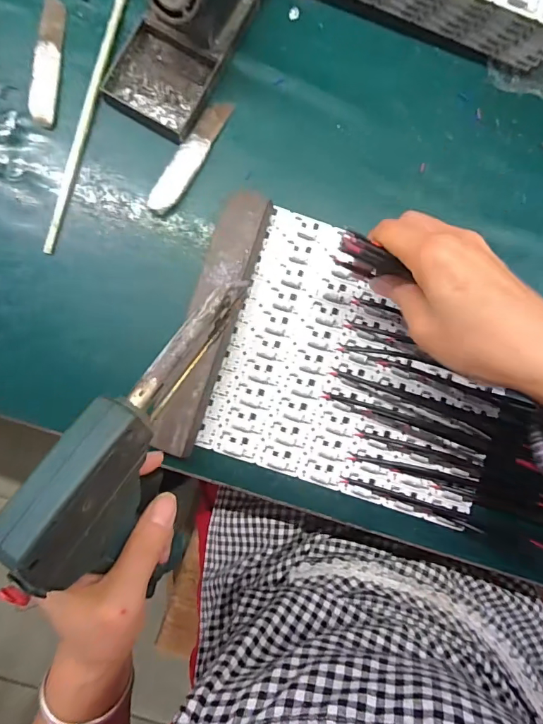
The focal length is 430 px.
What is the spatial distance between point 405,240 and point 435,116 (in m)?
0.175

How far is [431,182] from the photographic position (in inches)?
13.71

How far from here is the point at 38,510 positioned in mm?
183

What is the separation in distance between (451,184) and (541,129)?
90 mm

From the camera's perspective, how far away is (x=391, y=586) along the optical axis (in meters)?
0.384

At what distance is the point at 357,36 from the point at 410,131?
8.8 centimetres

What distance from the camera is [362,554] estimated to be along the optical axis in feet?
1.364

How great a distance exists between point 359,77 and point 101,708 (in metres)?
0.494

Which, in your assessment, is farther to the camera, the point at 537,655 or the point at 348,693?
the point at 537,655

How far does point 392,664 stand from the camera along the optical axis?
26.0 cm

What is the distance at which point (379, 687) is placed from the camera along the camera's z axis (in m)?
0.240

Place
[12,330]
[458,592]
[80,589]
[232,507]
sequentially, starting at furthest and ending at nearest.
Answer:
1. [232,507]
2. [458,592]
3. [12,330]
4. [80,589]

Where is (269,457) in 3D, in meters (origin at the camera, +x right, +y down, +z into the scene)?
(-0.001, 0.075, 0.335)

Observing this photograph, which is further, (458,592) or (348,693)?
(458,592)

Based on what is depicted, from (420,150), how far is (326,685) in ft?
1.254

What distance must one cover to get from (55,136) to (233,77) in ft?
0.482

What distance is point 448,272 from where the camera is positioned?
22.7 cm

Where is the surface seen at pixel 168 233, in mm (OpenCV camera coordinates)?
(-81, -100, 335)

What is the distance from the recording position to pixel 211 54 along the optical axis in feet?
1.066

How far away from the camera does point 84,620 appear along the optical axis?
228 millimetres

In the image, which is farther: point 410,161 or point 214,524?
point 214,524

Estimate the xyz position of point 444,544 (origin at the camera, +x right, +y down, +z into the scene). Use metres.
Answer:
(0.140, 0.148, 0.346)

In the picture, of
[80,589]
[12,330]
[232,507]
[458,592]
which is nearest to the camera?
[80,589]
